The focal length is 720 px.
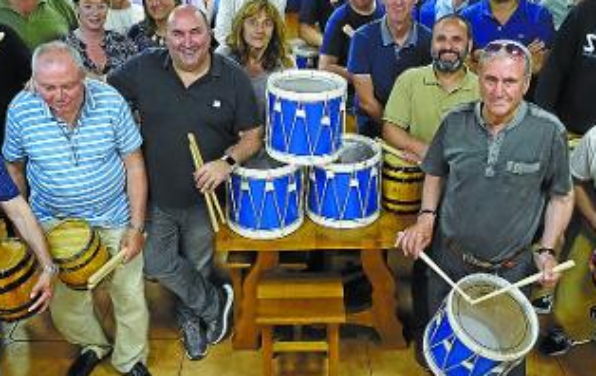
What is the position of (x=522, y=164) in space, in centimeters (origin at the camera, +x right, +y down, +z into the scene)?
(88, -9, 281)

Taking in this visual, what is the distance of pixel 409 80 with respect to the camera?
3366 mm

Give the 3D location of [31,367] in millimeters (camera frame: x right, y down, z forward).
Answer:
(-1376, 923, 3735)

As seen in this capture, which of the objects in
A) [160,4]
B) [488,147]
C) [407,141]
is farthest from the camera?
[160,4]

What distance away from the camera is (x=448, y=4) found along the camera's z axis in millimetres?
4705

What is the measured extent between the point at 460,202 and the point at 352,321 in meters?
1.05

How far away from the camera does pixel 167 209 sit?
11.5 ft

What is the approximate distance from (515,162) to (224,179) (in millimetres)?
1269

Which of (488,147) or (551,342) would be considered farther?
(551,342)

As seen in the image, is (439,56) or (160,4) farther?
(160,4)

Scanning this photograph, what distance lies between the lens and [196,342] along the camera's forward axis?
3783 millimetres

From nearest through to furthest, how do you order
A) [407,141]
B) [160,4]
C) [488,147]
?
1. [488,147]
2. [407,141]
3. [160,4]

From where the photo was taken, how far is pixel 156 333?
397cm

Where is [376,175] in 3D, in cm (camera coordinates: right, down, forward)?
(36, -6, 323)

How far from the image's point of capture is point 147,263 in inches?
141

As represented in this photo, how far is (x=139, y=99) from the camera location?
3.28 m

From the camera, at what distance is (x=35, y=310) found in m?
2.85

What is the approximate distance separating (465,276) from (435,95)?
86cm

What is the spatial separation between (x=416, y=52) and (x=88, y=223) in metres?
1.89

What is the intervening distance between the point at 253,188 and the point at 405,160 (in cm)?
73

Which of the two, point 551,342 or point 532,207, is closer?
point 532,207

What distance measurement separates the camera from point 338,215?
325cm

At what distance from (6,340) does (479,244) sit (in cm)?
258
